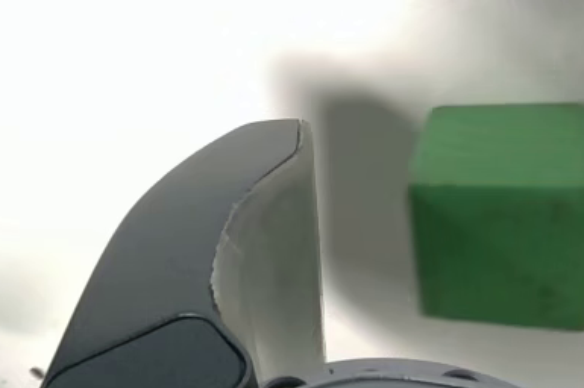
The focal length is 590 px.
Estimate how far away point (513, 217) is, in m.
0.129
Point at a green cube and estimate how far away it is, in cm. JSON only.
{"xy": [510, 212], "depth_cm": 12.9}
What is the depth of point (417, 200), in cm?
13.5
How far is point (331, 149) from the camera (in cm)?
18.0
